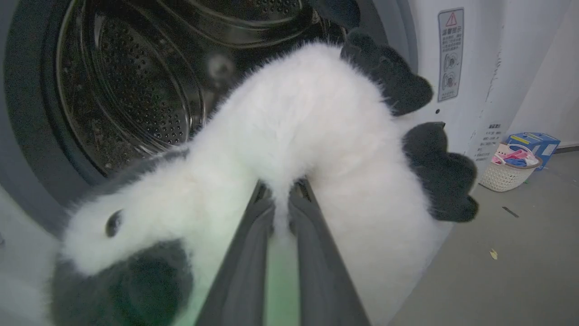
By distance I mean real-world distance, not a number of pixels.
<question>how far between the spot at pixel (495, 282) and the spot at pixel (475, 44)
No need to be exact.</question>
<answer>Estimated: 749 millimeters.</answer>
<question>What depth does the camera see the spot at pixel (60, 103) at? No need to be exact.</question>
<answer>Maybe 189 millimeters.</answer>
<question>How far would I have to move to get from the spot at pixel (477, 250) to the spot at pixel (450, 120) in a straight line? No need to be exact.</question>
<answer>Around 731 millimeters.</answer>
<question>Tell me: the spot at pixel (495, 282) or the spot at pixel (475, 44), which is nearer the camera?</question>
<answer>That would be the spot at pixel (475, 44).</answer>
